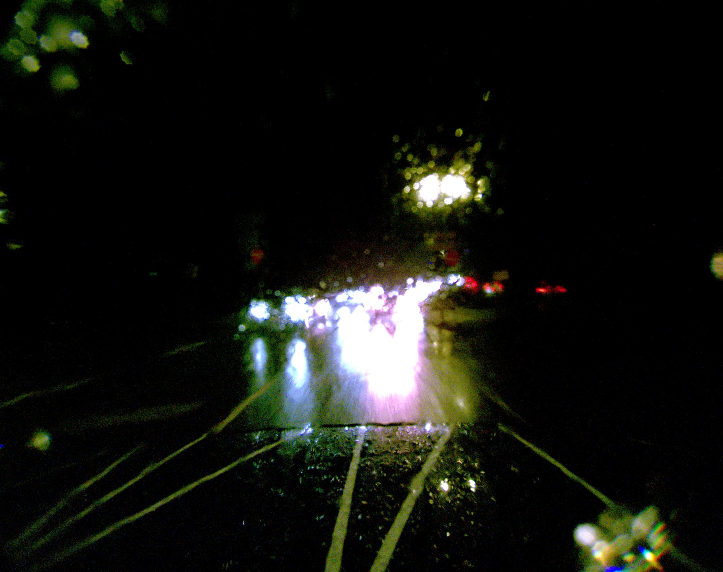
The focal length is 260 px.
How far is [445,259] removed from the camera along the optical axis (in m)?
13.0

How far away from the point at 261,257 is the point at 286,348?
27.2 feet

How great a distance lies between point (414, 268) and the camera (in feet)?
43.9

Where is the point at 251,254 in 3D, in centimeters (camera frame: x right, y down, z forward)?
(-584, -168, 1417)

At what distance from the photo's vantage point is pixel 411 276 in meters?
13.5

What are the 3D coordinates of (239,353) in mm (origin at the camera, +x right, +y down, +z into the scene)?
(-3190, 1769, 6929)

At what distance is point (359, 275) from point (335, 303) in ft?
112

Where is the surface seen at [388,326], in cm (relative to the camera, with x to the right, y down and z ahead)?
(139, 203, 1325)

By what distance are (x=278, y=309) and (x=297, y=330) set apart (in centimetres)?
97

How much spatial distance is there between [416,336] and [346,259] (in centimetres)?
4756

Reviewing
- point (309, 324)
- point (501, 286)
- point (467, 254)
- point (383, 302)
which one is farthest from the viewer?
point (501, 286)

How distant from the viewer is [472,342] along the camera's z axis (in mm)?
9308

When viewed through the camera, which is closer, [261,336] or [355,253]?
[261,336]

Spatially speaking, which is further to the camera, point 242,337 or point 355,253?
point 355,253

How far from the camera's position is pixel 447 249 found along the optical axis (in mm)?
13049

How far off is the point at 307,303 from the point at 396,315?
4.87m

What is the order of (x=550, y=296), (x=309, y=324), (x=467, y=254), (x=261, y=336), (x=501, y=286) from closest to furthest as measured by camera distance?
(x=261, y=336) → (x=309, y=324) → (x=467, y=254) → (x=550, y=296) → (x=501, y=286)

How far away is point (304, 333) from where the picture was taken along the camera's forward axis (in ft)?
31.3

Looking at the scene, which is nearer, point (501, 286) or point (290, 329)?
point (290, 329)

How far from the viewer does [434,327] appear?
10008mm

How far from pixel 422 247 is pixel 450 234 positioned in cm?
149

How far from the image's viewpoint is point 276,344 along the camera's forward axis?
900 cm

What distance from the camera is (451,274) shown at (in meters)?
23.7
